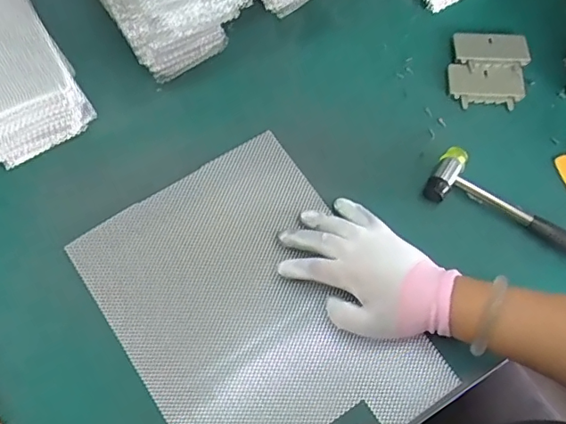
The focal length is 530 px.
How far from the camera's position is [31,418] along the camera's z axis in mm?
457

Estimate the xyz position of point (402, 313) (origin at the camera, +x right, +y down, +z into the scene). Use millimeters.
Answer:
(109, 94, 475)

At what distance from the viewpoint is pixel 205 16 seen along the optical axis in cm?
51.2

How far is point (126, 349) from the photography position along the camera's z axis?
50.1 centimetres

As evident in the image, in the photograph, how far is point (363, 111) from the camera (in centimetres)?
62.0

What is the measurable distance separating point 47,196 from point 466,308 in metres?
0.438

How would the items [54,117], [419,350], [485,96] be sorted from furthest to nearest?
[485,96] > [54,117] > [419,350]

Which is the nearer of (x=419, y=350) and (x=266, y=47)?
(x=419, y=350)

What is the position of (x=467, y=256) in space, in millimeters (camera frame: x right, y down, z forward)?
(211, 51, 597)

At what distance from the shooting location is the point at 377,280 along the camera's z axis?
1.579 ft

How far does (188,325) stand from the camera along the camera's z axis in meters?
0.519

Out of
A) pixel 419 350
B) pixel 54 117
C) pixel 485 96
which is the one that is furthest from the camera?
pixel 485 96

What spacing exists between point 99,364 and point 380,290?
27.1 cm

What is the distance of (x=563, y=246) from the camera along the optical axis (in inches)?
21.00

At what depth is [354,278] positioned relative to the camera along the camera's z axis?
0.483 meters

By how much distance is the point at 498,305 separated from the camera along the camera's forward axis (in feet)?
1.473

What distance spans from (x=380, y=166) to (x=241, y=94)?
184mm

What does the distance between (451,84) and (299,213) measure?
0.778ft

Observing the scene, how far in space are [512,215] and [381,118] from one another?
0.589ft

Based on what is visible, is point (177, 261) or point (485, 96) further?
point (485, 96)

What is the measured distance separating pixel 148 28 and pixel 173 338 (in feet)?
0.950

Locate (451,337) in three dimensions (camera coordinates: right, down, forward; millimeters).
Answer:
(156, 116, 477)

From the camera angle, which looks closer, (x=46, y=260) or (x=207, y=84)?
(x=46, y=260)
